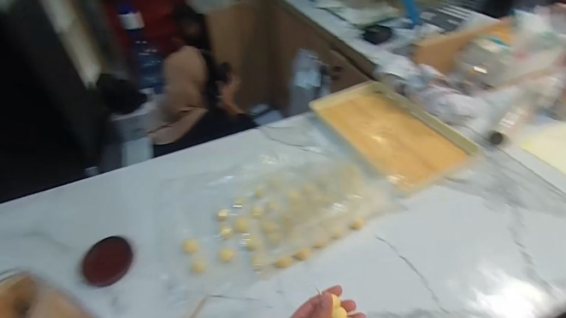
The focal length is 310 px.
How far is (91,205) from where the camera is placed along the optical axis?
608 millimetres

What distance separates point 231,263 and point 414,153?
469 mm

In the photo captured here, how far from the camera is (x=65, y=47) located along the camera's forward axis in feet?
4.612

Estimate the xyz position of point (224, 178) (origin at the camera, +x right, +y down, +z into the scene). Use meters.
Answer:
(-0.125, 0.041, 0.643)

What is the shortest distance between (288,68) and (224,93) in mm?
554

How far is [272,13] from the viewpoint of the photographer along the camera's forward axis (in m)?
1.676

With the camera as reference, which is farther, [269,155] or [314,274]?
[269,155]

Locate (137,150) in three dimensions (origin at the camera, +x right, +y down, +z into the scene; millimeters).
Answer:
(-891, -52, 1833)

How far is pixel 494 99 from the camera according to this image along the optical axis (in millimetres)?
822

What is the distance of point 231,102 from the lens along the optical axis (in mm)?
1500

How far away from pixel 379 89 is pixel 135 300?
0.741m

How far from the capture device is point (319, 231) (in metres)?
0.536

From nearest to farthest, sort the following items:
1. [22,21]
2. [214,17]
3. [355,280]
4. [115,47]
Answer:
[355,280] < [22,21] < [214,17] < [115,47]

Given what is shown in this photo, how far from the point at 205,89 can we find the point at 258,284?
1.010 metres

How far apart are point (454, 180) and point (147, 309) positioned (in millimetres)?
612

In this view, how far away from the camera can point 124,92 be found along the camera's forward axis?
1.802 metres

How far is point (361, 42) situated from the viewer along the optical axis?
1.066 meters

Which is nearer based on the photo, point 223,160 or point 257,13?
point 223,160

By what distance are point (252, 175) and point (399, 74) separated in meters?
0.464

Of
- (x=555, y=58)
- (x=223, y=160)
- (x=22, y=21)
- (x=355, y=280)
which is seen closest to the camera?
(x=355, y=280)

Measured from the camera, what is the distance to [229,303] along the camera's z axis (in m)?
0.473

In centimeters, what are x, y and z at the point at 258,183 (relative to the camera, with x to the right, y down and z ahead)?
(-5.3, 5.1, 64.4)

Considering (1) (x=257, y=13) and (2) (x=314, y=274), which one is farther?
(1) (x=257, y=13)
